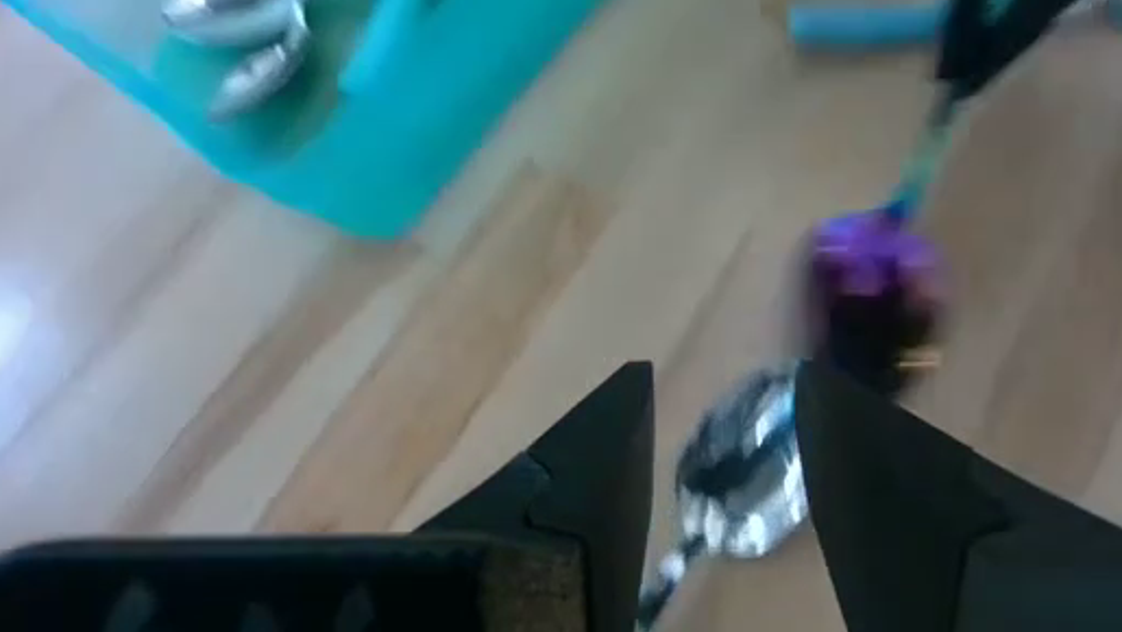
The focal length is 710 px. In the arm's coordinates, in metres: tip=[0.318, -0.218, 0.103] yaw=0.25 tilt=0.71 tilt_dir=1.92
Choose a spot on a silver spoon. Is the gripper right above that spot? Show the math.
Silver spoon: at (741, 469)
Spot straight below the gripper: (728, 463)
Offset right in the picture ≈ 0.005 m
Offset up in the picture ≈ -0.002 m
Picture right, in the arm's axes = (cos(yaw), sin(yaw)) = (cos(0.25), sin(0.25)) = (0.969, 0.247)
Picture up, in the arm's axes = (-sin(yaw), cos(yaw)) = (-0.247, 0.969)
Move = offset right * picture right + offset up * picture up = 0.005 * (0.969, 0.247) + (-0.002) * (-0.247, 0.969) = (0.005, -0.001) m
Goal = tip + move = (0.318, -0.218) + (0.005, -0.001) = (0.323, -0.219) m
Distance to move = sqrt(0.005^2 + (-0.001)^2) = 0.005 m
Lined up (within 0.02 m)? 0.005 < 0.02, so yes
